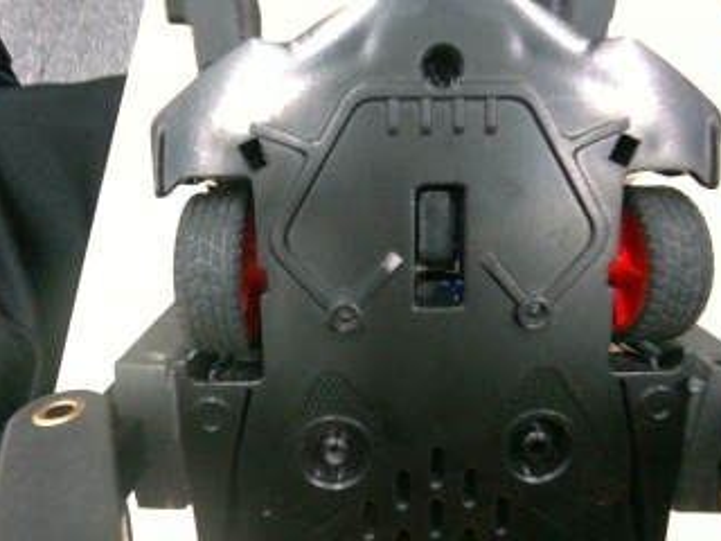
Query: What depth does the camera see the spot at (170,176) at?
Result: 6 cm
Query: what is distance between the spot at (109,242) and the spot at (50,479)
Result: 13 cm
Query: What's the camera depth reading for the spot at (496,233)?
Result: 5 cm
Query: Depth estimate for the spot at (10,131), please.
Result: 25 cm
